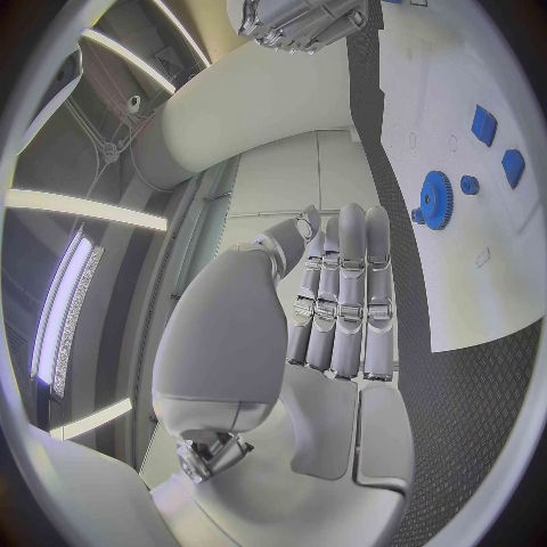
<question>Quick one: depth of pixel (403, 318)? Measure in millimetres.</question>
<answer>Its depth is about 269 millimetres.</answer>
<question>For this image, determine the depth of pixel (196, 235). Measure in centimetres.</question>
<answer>Pixel (196, 235) sits about 181.0 centimetres away.</answer>
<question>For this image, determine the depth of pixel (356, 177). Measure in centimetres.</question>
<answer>The depth is 116.4 centimetres.</answer>
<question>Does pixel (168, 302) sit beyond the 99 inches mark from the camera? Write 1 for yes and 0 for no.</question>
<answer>0</answer>
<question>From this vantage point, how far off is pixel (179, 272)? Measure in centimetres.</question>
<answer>Maybe 157.7 centimetres.</answer>
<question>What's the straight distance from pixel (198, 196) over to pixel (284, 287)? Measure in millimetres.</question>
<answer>The distance is about 1664 millimetres.</answer>
